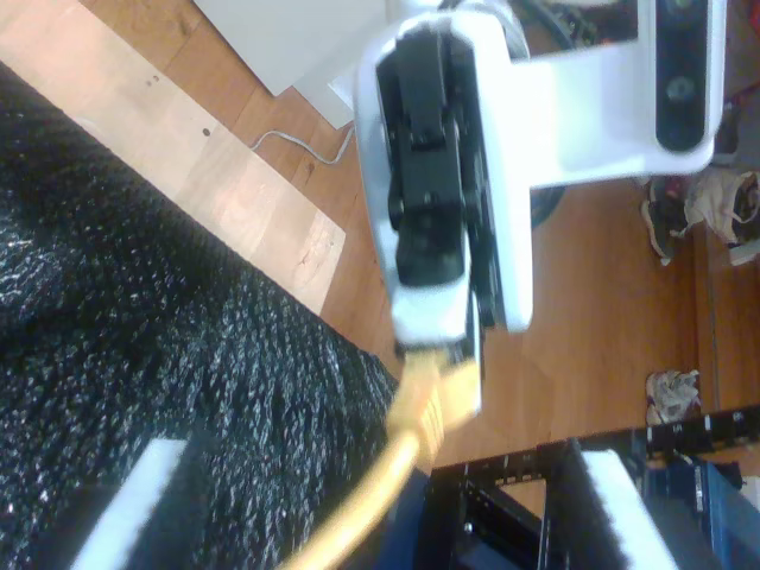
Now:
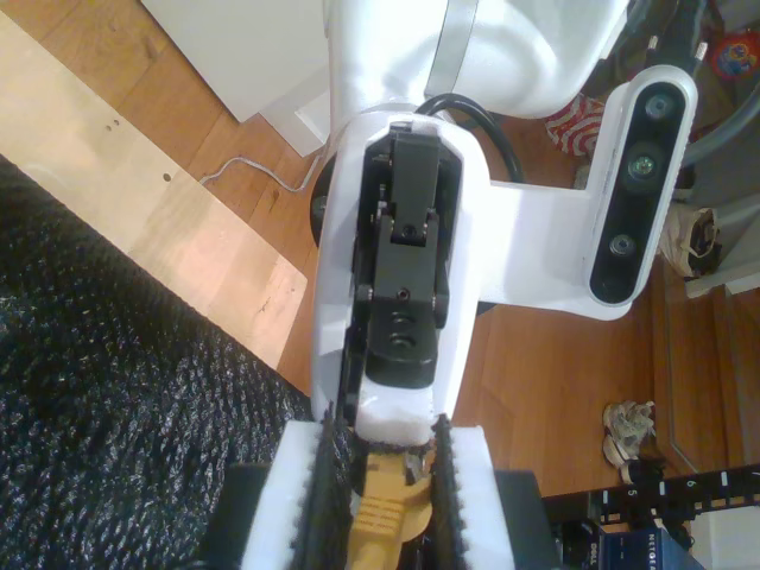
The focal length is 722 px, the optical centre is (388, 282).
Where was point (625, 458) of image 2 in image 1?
hidden
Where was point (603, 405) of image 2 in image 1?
[646, 375]
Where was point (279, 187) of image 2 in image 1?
[314, 159]
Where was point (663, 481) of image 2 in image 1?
[709, 416]
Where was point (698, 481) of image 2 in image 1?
[745, 414]
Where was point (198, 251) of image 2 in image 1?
[239, 204]
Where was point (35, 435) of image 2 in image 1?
[89, 367]
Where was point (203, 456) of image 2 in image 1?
[251, 393]
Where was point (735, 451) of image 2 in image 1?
out of view
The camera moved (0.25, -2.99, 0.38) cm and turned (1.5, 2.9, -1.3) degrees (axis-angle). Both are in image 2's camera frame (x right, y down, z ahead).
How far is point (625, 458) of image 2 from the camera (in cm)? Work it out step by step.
Same point in image 1: hidden, so can't triangulate
Depth ≈ 285.4 cm
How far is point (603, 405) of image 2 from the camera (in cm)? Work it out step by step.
Same point in image 1: (646, 375)
Lens distortion: small
Corrected for the turn = (646, 375) rotated by (-1.5, -2.9, 1.3) degrees = (604, 398)
Disparity in y = 398 - 405 = -7 px, too small to triangulate
Depth ≈ 291.6 cm
